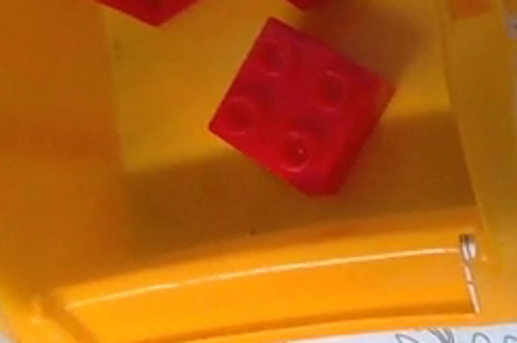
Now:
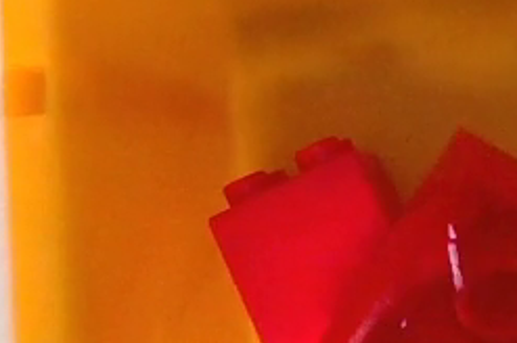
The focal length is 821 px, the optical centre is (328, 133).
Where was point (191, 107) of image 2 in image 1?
out of view
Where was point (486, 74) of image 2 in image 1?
out of view
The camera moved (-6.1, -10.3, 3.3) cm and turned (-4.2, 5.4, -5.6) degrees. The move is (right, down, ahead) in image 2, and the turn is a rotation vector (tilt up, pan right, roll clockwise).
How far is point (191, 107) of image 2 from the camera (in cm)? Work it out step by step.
Same point in image 1: out of view, so can't triangulate
Depth ≈ 15.9 cm
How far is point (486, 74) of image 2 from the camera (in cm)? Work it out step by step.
Same point in image 1: out of view, so can't triangulate
Depth ≈ 17.8 cm
